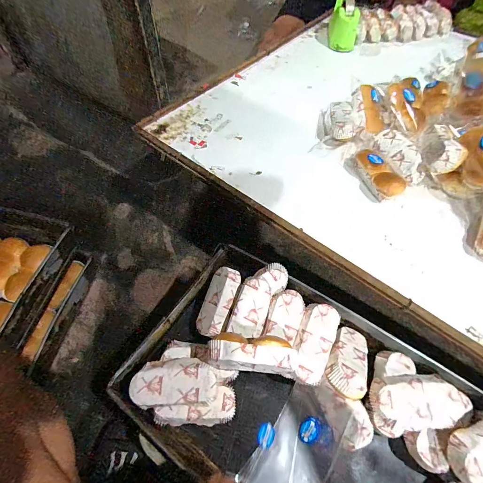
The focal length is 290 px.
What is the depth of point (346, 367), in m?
0.50
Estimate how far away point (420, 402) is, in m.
0.45
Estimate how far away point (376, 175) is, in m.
0.63
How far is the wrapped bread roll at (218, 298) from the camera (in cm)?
57.4
